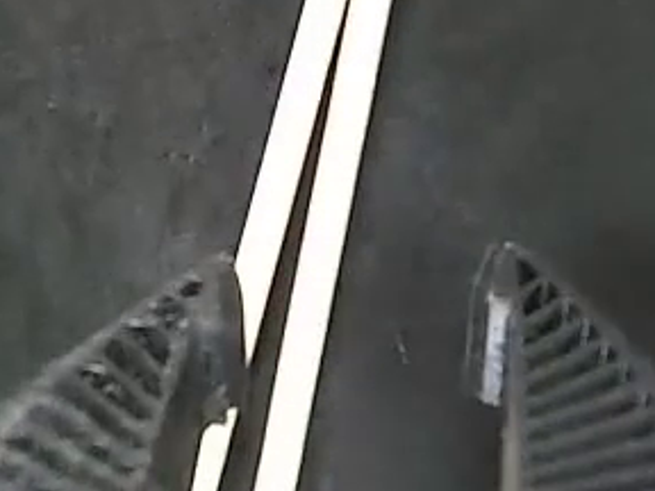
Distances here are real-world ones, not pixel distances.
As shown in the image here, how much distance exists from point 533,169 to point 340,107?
0.101 ft

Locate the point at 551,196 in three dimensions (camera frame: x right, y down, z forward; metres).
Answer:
(0.034, -0.007, 0.157)

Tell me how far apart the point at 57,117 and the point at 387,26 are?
0.051 meters

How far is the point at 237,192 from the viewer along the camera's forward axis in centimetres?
15.6

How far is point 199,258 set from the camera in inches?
6.17

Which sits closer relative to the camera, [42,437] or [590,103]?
[42,437]

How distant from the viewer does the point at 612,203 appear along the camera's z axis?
157mm

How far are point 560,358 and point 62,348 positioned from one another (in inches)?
3.13

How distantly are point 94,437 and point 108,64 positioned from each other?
70mm

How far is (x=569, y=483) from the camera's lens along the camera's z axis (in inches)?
3.74

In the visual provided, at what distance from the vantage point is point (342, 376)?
0.159 metres

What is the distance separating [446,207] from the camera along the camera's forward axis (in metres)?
0.157

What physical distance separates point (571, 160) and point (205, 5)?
0.197 ft

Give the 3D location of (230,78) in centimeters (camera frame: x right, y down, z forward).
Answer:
(-1.5, -2.5, 15.4)

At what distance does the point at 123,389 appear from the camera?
4.24 inches

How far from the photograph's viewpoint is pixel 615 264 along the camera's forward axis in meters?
0.158

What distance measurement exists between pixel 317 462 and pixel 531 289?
0.053 m

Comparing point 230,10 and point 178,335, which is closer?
point 178,335

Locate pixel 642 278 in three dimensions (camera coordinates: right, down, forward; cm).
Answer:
(4.8, 0.5, 15.8)

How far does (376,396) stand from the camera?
0.159 m

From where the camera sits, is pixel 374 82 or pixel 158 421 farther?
pixel 374 82
